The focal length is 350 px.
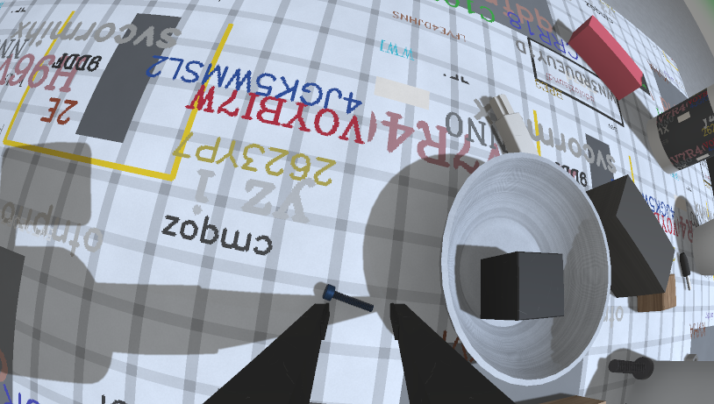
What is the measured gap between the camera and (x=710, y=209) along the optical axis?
30.2 cm

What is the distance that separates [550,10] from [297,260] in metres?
0.346

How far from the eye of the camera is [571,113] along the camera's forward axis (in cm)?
24.5

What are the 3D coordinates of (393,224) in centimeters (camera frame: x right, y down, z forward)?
(1.9, 1.2, 18.1)

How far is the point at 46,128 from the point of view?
14.4 centimetres

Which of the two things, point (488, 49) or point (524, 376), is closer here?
point (524, 376)

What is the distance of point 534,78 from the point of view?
9.59 inches

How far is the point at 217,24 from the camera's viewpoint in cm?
18.7

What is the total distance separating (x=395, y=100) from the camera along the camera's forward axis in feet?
0.662

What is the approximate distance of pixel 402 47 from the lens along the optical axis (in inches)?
8.47

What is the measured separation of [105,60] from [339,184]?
0.544 feet

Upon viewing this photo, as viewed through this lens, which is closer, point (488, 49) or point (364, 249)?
point (364, 249)

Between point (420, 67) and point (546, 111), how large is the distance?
109 millimetres

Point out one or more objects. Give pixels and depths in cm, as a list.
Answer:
- block (632, 239): 16.7 cm
- plug (511, 127): 20.5 cm
- bowl (531, 222): 19.5 cm
- cube (522, 286): 14.8 cm
- bolt (345, 298): 15.9 cm

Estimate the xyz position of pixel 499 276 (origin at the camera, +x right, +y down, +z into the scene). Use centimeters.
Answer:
(7.2, 3.8, 16.3)

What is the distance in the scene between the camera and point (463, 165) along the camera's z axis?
202 mm

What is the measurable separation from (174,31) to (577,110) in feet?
1.023

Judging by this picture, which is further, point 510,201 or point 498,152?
point 498,152
